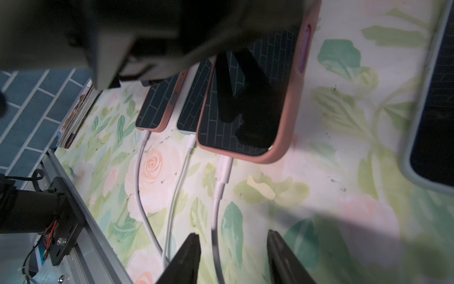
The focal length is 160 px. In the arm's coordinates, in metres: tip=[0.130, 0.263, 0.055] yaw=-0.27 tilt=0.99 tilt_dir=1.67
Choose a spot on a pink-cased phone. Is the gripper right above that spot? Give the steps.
Pink-cased phone: at (281, 146)
Going straight down, the gripper lands at: (257, 235)
Gap right in the image ≈ 0.041 m
Gap up in the image ≈ 0.037 m
Image right, in the arm's axes = (cos(yaw), sin(yaw)) = (cos(-0.27), sin(-0.27)) = (0.964, -0.267)
Image up, in the arm's axes = (-sin(yaw), cos(yaw)) = (0.267, 0.964)
Move = gap right × image right + gap up × image up = 0.041 × (0.964, -0.267) + 0.037 × (0.267, 0.964) = (0.049, 0.025) m
Target = tip + move = (0.130, 0.263) + (0.049, 0.025) = (0.179, 0.288) m
Length of the move = √(0.049² + 0.025²) = 0.055 m
Lined up (within 0.02 m)? 0.055 ≥ 0.02, so no
